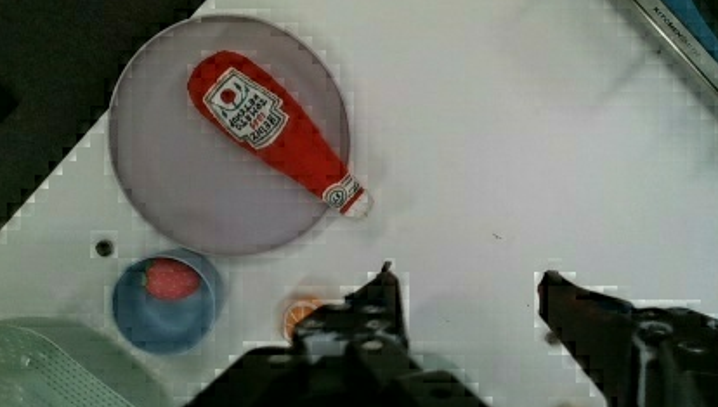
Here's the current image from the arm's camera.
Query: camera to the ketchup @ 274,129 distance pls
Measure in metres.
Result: 0.505 meters.
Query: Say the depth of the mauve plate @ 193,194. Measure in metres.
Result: 0.539 meters.
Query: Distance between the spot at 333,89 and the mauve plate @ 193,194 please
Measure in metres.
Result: 0.176 meters.
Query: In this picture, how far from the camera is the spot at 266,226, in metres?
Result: 0.539 meters.
